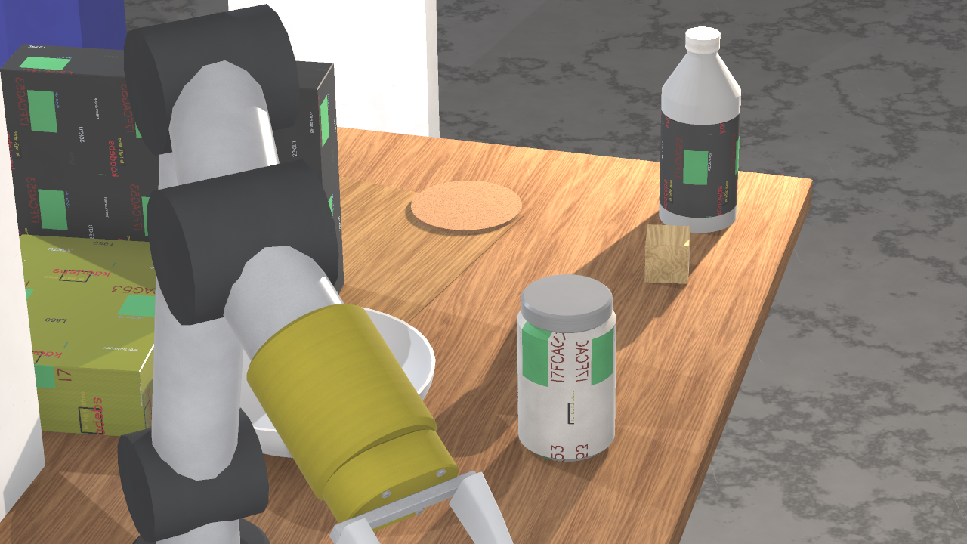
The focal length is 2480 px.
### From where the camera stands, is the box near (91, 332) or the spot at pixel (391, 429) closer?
spot at pixel (391, 429)

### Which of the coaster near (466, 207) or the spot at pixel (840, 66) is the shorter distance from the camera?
coaster near (466, 207)

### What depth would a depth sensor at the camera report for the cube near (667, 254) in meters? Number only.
2.11

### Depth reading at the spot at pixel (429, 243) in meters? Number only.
2.19

